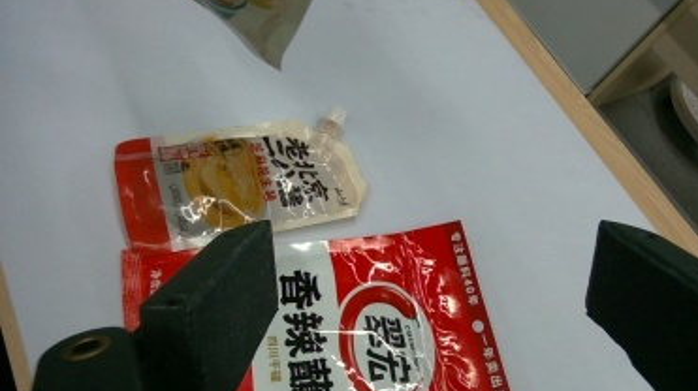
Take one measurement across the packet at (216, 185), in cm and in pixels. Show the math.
Actual size: about 15.8 cm
Edge pixels: (121, 200), (355, 165)
Size in pixels = sqrt((355 - 121)^2 + (200 - 165)^2) = 237 px
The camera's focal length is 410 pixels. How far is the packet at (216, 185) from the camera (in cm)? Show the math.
Depth = focal length * actual size / size in pixels = 410 * 15.8 / 237 = 27.3 cm
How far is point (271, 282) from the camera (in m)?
0.092
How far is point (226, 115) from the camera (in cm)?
31.7
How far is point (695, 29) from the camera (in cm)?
116.8
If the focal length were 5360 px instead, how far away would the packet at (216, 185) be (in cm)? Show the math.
Depth = focal length * actual size / size in pixels = 5360 * 15.8 / 237 = 357.3 cm
